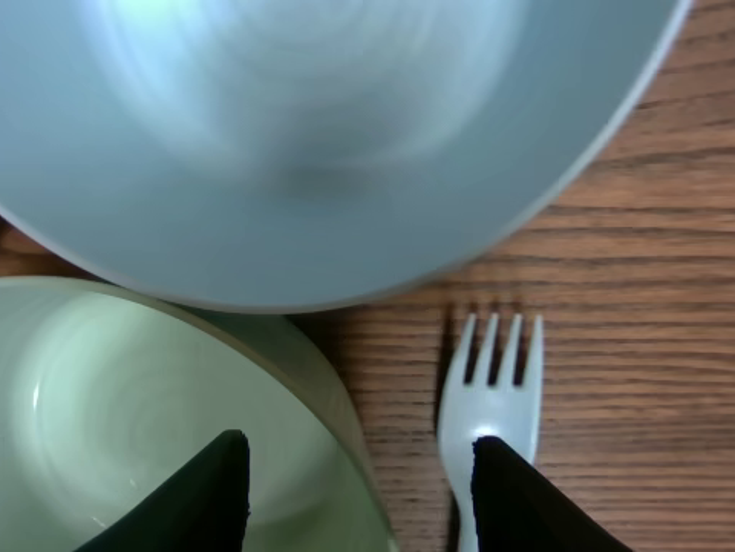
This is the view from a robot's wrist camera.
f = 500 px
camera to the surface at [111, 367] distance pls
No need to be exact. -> 0.14 m
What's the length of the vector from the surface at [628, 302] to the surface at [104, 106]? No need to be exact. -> 0.13 m
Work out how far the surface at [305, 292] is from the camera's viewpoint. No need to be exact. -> 0.08 m
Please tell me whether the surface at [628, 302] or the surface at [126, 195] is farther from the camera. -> the surface at [628, 302]
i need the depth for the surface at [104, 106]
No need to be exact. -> 0.10 m
